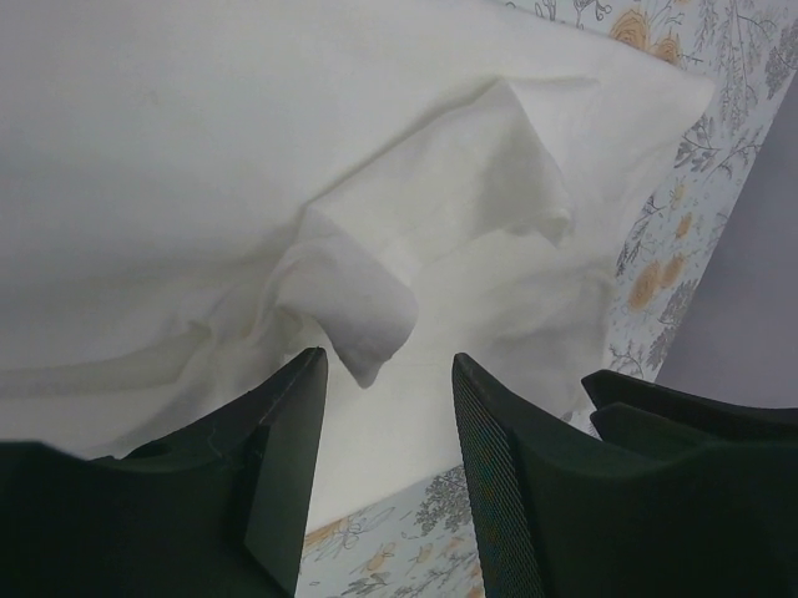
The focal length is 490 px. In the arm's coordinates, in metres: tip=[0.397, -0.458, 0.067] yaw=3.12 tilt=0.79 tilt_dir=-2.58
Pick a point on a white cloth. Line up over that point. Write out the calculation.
White cloth: pixel (478, 146)
Where the gripper would land: (384, 362)
Gap right in the image ≈ 0.060 m
Gap up in the image ≈ 0.054 m
Image right, in the arm's axes = (cos(yaw), sin(yaw)) = (cos(3.12), sin(3.12)) = (-1.000, 0.022)
Image up, in the arm's axes = (-sin(yaw), cos(yaw)) = (-0.022, -1.000)
Move = gap right · image right + gap up · image up = 0.060 · (-1.000, 0.022) + 0.054 · (-0.022, -1.000) = (-0.061, -0.053) m
Target = tip + move = (0.397, -0.458) + (-0.061, -0.053) = (0.336, -0.511) m
Distance to move = √((-0.061)² + (-0.053)²) = 0.081 m
Already lined up (within 0.02 m)? 0.081 ≥ 0.02, so no
